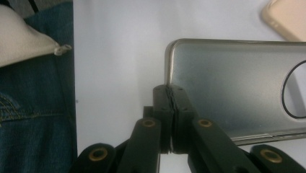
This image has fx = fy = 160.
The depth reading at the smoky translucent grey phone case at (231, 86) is 11.2 cm.
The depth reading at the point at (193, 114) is 7.4 cm.
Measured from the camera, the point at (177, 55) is 9.8 cm away.
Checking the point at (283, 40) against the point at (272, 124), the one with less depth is the point at (272, 124).
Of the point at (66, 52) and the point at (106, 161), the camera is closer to the point at (106, 161).
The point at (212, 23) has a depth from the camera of 18.9 cm.
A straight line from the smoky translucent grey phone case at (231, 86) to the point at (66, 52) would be 23.6 cm long.
